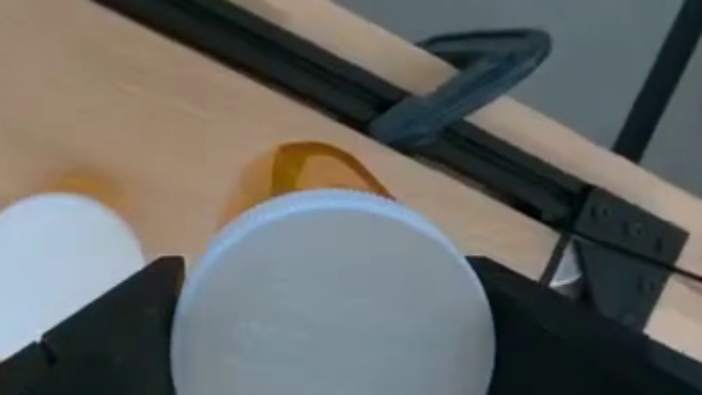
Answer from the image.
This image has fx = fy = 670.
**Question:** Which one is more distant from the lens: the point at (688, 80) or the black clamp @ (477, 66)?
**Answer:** point at (688, 80)

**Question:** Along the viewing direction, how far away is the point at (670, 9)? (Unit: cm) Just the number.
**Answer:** 134

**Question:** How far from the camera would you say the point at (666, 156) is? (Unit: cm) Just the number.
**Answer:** 141

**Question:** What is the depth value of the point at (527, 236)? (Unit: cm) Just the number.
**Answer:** 28

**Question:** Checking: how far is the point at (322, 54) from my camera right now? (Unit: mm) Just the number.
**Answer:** 263

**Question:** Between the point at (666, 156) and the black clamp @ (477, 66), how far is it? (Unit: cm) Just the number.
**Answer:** 127

